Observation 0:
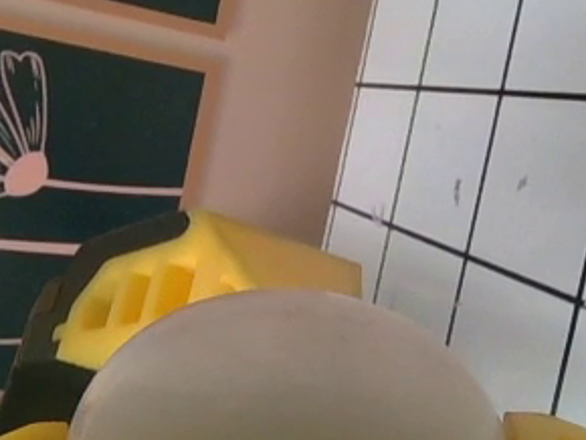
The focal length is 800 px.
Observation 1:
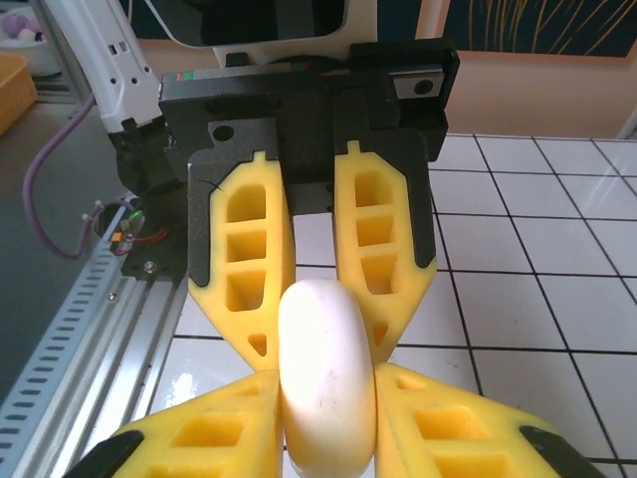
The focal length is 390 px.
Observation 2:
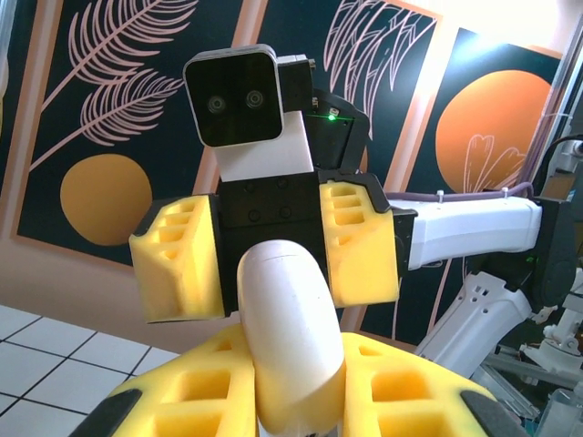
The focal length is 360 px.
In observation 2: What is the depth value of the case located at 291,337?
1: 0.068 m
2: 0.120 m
1
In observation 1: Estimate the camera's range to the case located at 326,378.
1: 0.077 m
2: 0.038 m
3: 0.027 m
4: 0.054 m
1
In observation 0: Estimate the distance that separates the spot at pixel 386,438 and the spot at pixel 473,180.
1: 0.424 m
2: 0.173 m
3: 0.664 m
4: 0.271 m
1
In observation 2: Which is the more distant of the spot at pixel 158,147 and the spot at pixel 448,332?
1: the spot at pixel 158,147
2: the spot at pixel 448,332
1
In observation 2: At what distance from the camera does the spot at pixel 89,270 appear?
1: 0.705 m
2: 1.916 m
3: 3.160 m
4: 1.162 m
1
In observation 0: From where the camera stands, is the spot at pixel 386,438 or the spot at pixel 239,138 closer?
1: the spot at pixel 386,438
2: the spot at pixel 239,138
1
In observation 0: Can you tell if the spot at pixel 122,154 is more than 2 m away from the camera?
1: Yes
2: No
2
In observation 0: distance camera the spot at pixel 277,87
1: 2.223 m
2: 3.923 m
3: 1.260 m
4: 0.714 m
4
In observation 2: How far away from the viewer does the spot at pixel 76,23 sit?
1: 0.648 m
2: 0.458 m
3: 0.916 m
1
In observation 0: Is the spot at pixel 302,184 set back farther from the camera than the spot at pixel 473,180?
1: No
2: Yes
2
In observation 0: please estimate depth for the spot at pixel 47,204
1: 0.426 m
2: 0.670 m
2
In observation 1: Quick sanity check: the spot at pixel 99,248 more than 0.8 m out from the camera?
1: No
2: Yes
1
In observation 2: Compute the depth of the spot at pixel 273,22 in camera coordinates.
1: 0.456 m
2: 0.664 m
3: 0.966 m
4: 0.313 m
2
